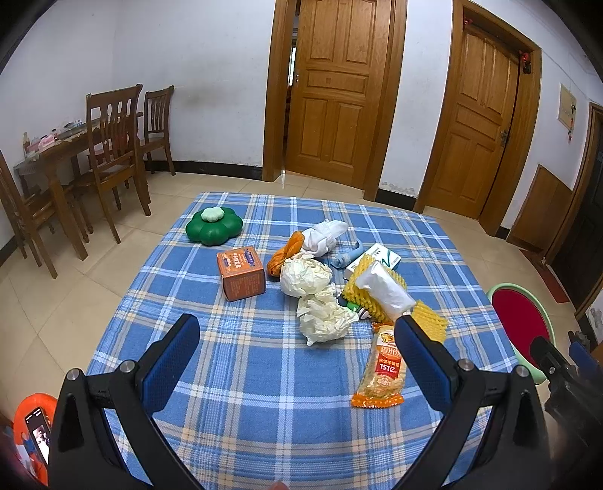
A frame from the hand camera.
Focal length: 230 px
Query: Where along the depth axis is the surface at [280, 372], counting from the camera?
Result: 0.205m
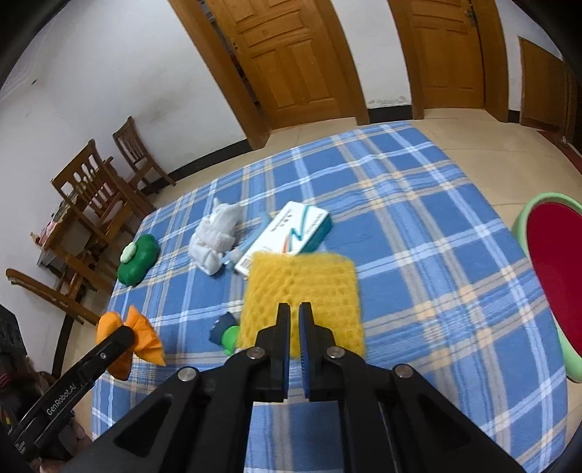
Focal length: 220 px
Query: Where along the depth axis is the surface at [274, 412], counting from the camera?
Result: 0.130m
